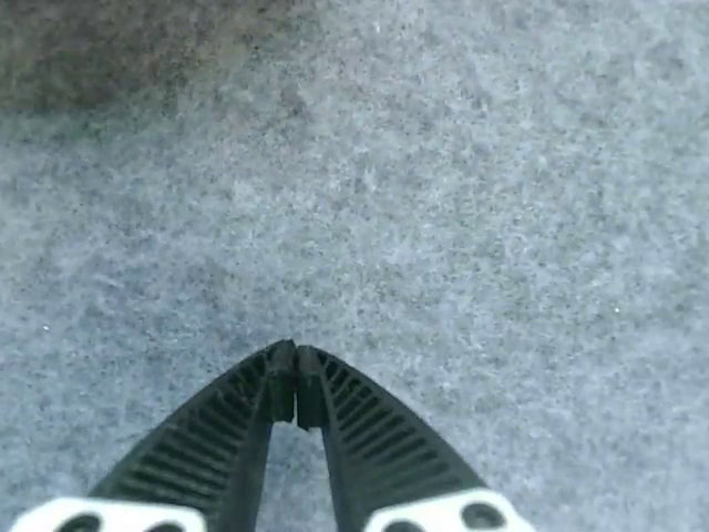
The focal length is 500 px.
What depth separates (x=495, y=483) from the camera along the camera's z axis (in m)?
0.13

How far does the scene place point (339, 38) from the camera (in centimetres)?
15.0

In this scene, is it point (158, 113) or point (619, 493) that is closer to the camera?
point (619, 493)

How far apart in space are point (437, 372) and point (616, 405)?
0.155 ft

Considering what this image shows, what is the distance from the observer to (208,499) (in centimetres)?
7.9

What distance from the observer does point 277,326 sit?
13.9 cm

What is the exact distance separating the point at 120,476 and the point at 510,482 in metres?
0.09

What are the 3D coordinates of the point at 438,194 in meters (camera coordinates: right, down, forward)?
(0.021, -0.020, 0.142)

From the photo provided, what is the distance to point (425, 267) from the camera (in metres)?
0.14

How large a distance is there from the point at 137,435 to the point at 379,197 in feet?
0.31

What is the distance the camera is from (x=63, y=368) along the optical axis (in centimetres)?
14.1

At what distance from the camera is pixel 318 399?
0.11m

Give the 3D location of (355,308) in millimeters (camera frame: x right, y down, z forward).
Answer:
(-2, 12, 139)

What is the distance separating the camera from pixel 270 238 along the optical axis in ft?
0.47

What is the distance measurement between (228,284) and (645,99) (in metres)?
0.13

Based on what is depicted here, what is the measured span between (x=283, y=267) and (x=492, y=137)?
0.07 metres

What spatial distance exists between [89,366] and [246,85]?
0.09m

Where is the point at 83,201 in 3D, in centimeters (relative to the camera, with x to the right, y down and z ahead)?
(-8.3, -1.9, 14.9)

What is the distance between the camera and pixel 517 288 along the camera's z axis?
0.14m
